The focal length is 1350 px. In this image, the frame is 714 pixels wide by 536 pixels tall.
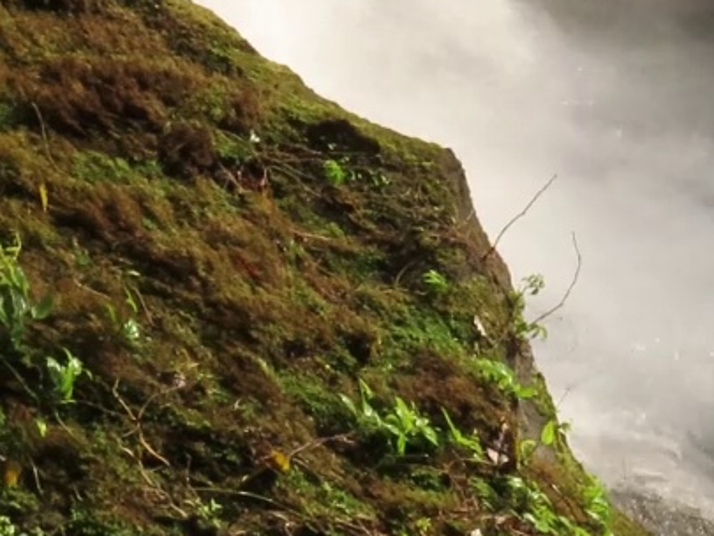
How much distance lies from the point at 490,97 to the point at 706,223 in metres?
1.99

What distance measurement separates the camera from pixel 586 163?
10.9 m

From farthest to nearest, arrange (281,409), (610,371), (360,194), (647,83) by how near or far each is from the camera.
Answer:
(647,83) → (610,371) → (360,194) → (281,409)

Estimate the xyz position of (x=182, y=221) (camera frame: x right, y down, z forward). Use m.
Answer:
(-0.47, -0.13, 3.63)

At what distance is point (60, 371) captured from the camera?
2.93 m

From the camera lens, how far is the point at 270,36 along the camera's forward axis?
9.59 metres

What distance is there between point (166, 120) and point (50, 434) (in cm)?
135

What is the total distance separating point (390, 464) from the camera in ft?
10.8

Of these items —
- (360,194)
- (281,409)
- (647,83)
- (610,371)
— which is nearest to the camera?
(281,409)

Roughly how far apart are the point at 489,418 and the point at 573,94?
844cm

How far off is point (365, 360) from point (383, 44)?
7.52 metres

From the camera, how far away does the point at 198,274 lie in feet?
11.4

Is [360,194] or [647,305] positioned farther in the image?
[647,305]

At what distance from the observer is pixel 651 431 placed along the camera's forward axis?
27.2ft

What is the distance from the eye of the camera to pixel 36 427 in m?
2.81

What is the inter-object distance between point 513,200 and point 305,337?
6.83 metres

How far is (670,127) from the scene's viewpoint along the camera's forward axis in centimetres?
1176

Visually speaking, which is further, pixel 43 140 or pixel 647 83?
pixel 647 83

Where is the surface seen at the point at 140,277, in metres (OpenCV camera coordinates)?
(-0.54, 0.02, 3.38)

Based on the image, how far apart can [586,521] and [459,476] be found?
1.37ft

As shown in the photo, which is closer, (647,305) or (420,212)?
(420,212)

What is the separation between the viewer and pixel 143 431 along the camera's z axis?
2981 mm

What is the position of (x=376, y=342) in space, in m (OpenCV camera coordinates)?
(0.05, 0.20, 3.63)
